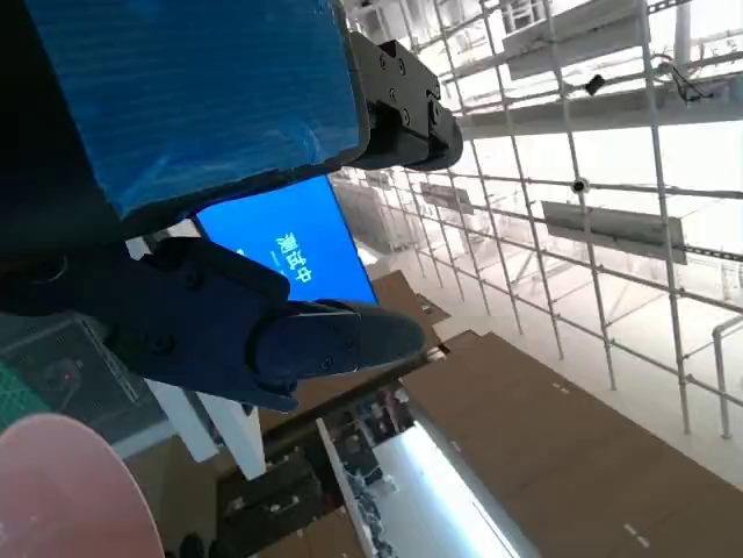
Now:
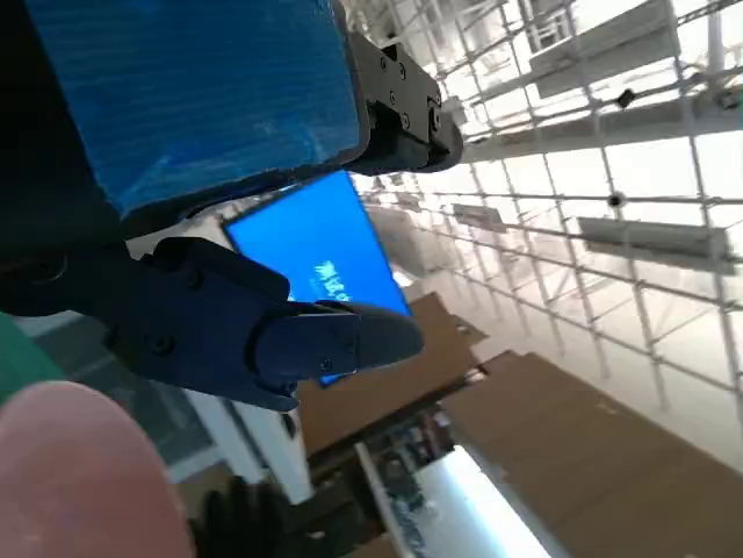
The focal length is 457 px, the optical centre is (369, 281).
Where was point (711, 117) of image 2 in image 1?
[673, 109]
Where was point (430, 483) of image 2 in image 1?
[388, 457]
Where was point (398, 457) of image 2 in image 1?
[358, 432]
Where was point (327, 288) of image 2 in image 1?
[289, 262]
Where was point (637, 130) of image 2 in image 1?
[604, 117]
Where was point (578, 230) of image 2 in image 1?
[542, 214]
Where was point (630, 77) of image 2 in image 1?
[600, 63]
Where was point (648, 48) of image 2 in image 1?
[619, 35]
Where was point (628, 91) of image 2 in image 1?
[598, 77]
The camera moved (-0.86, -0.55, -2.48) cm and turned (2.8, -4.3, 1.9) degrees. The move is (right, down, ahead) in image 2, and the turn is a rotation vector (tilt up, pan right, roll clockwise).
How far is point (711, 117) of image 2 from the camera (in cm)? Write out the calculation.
Same point in image 1: (673, 109)
Lens distortion: small
With the camera's turn undone = (673, 109) rotated by (-2.8, 4.3, -1.9) degrees = (713, 115)
Disparity in x = 713 - 711 = 2 px, too small to triangulate
Depth ≈ 224.3 cm
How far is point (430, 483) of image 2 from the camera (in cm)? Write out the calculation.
Same point in image 1: (388, 457)
Lens distortion: small
With the camera's turn undone = (388, 457) rotated by (-2.8, 4.3, -1.9) degrees = (430, 483)
Disparity in x = 430 - 430 = 0 px, too small to triangulate
Depth ≈ 310.8 cm
